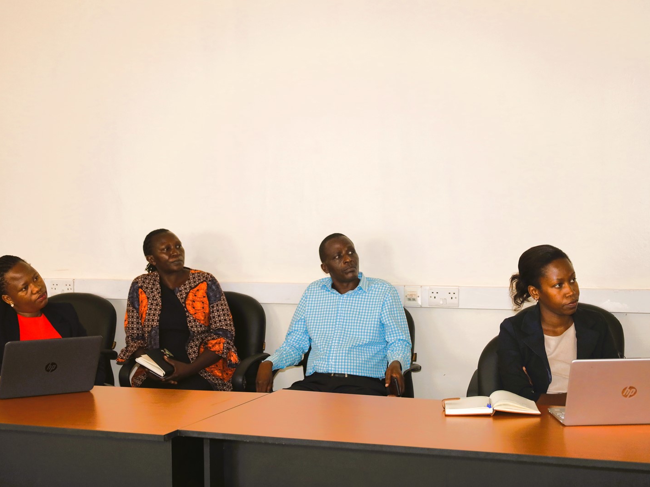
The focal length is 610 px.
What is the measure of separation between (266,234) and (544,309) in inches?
68.0

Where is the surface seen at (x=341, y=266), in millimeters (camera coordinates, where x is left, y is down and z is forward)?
(-87, 120, 3131)

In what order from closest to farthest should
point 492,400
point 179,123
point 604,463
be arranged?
point 604,463 → point 492,400 → point 179,123

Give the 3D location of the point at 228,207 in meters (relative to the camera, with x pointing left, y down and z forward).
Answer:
(0.59, -0.22, 3.73)

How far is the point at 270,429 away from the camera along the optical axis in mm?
1793

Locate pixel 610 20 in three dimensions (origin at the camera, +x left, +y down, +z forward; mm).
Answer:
(-1464, -1141, 3118)

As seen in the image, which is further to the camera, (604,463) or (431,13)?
(431,13)

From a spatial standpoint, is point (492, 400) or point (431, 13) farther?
point (431, 13)

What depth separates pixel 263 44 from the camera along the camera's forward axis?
12.0 ft

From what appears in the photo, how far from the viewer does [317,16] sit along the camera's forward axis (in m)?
3.55

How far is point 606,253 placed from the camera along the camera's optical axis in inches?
123

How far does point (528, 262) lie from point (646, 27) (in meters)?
1.48

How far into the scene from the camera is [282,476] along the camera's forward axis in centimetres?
179

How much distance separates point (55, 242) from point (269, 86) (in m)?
1.78

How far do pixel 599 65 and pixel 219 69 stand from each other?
2.15m

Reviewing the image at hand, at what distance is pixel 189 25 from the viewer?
149 inches

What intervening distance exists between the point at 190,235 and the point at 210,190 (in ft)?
1.02

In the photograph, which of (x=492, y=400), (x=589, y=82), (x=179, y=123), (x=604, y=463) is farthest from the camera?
(x=179, y=123)

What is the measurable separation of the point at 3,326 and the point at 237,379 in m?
1.11

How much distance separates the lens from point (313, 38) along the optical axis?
11.7ft

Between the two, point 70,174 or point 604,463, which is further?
point 70,174

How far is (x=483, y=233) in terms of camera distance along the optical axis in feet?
10.8

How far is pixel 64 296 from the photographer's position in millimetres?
3728
